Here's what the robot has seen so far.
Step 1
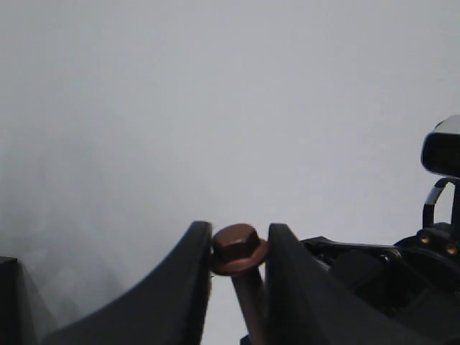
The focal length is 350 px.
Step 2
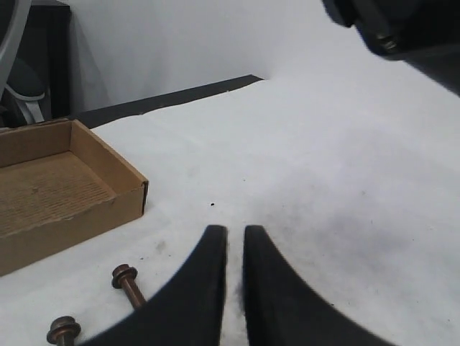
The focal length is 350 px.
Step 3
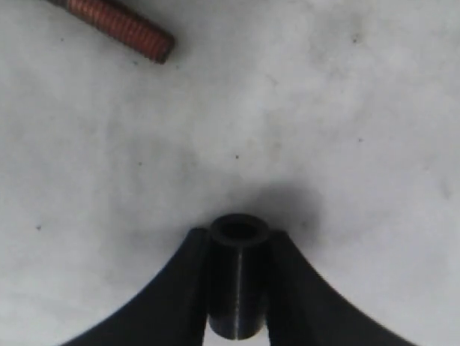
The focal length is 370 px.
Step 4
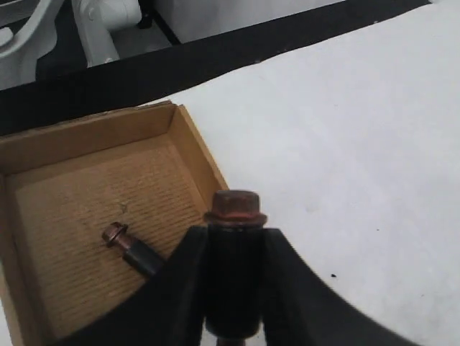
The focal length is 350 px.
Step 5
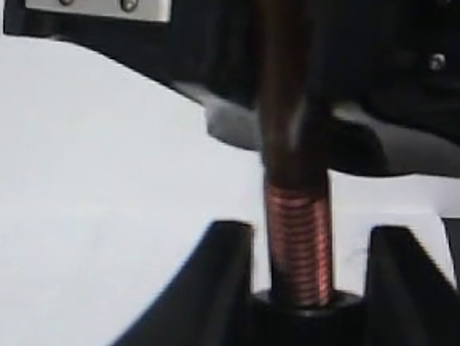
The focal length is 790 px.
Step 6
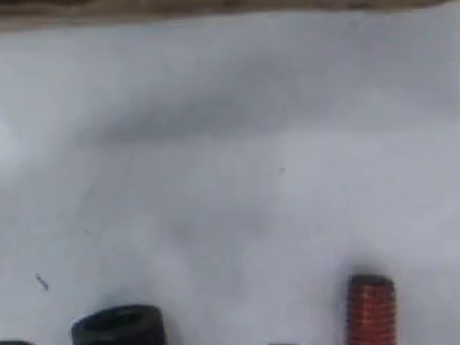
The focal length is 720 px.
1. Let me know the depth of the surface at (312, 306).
0.155 m
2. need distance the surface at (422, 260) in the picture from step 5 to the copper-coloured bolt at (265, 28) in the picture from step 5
0.036 m
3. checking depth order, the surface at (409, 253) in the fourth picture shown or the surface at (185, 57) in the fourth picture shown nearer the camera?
The surface at (409, 253) in the fourth picture shown
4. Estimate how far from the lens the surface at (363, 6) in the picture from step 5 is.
0.094 m
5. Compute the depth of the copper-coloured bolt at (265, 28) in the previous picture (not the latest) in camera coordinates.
0.095 m
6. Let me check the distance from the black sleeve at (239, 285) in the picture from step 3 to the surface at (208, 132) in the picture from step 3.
0.045 m
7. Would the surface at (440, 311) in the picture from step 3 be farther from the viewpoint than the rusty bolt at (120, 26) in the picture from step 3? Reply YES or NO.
YES
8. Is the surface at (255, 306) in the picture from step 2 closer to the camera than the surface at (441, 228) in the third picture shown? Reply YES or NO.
YES
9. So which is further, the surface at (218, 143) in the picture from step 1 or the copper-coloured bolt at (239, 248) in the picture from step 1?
The surface at (218, 143) in the picture from step 1
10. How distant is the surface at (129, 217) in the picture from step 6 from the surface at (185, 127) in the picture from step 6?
0.022 m
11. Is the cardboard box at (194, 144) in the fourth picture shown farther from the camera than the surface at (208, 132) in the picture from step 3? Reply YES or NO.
YES
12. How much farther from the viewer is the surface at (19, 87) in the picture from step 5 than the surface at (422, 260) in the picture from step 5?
0.645 m
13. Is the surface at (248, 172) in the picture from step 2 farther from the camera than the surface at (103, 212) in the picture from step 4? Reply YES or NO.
YES
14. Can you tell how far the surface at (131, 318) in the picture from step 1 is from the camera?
0.066 m
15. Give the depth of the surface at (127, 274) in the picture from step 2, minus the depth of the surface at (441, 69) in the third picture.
0.170 m
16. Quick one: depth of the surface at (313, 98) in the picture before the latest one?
0.098 m
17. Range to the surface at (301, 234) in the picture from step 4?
0.314 m
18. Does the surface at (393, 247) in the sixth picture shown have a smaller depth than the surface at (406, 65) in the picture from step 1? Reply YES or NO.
YES
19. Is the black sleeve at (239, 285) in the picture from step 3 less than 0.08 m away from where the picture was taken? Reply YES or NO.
NO
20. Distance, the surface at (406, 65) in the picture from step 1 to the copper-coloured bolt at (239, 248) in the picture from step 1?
0.506 m
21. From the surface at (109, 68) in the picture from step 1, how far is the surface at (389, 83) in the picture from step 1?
0.456 m
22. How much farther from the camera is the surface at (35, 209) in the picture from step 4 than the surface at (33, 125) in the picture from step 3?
0.164 m
